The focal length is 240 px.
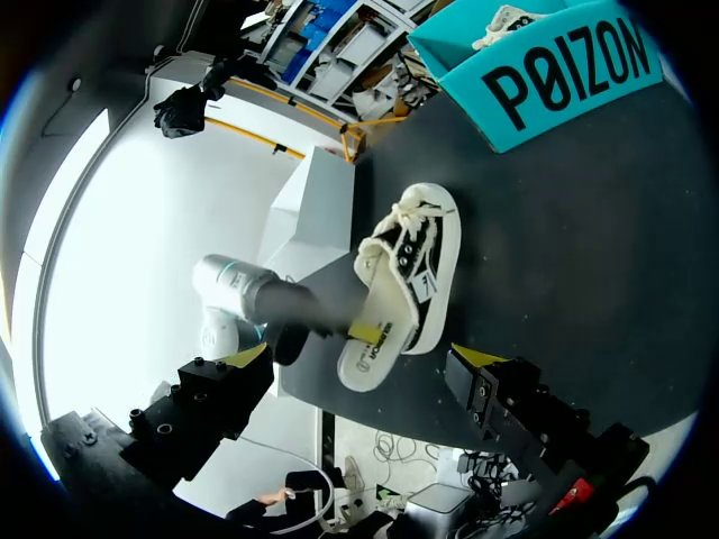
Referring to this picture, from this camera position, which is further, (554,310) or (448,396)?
(448,396)

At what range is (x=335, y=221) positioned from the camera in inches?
21.97

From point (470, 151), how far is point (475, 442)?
432mm

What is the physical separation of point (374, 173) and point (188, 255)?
4.747ft

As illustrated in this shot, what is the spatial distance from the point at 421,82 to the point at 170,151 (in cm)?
197.3

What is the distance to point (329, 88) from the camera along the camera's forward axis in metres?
1.75

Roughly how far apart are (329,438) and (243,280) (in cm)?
178.2

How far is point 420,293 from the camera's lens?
0.28 m

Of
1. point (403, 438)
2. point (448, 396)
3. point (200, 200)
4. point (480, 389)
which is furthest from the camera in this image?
point (200, 200)

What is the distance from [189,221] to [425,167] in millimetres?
1652

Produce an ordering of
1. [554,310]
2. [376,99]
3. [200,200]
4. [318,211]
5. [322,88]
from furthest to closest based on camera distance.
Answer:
[376,99]
[322,88]
[200,200]
[318,211]
[554,310]

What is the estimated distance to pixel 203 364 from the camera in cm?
7.2

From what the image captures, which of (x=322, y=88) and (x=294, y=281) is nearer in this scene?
(x=294, y=281)

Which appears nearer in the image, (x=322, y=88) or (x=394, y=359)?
(x=394, y=359)

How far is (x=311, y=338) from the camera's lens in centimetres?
60.7

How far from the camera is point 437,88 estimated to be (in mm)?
1249

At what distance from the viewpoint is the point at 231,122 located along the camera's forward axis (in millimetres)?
1595

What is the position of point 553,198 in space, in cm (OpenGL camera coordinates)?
(23.5, 8.2, -20.8)

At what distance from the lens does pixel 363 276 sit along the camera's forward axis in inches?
12.49

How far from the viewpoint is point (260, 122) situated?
1.73 meters

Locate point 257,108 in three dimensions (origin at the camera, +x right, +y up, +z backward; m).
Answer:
(-0.932, 1.448, -1.683)

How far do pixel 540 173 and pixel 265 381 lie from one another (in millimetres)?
356

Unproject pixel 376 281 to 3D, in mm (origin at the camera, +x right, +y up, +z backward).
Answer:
(23, -20, -309)
